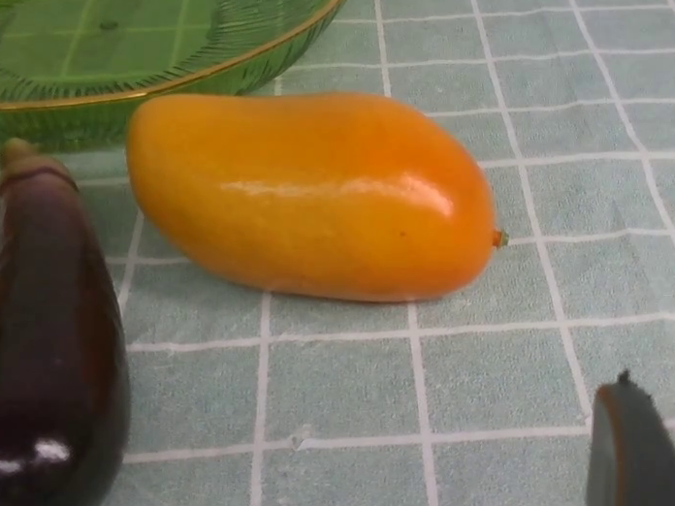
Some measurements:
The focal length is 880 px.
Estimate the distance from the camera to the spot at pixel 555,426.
25.3 cm

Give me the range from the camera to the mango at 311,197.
25.4 cm

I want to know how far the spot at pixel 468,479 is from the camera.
24.3 cm

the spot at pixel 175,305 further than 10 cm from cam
yes

